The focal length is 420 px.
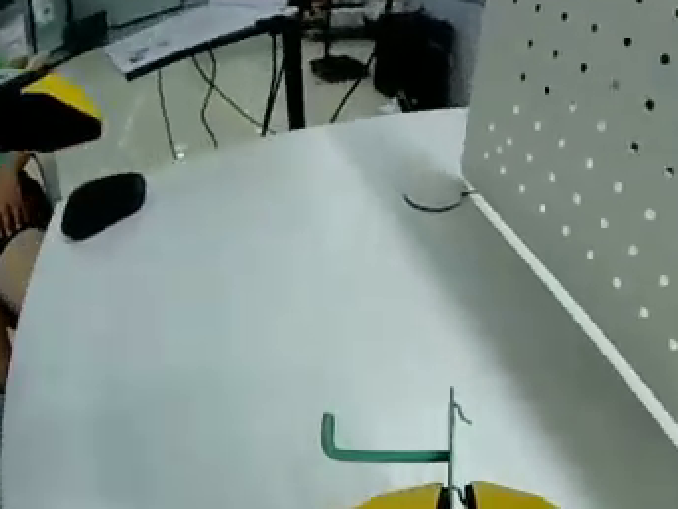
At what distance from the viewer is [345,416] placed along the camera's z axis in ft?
0.70

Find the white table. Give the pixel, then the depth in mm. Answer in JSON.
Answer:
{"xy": [193, 395], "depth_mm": 231}

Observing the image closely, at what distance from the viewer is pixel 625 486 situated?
0.16 m

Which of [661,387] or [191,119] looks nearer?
[661,387]

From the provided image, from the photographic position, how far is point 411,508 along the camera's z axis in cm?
8.3

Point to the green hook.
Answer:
(391, 456)

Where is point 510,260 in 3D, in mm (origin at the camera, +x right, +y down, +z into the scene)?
(127, 4, 293)

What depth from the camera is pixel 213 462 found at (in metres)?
0.20

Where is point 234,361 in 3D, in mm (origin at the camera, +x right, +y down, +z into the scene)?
(-66, 63, 247)

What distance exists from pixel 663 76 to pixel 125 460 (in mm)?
346

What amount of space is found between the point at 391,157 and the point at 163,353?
0.930 ft

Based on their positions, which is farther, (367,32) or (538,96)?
(367,32)

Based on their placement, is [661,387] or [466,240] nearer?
[661,387]

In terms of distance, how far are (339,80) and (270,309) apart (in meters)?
2.90

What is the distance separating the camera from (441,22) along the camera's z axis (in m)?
2.12

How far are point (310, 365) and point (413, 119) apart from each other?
13.86 inches

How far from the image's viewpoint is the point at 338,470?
0.627ft

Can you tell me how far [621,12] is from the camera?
151 mm

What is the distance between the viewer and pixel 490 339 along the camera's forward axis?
0.792 ft
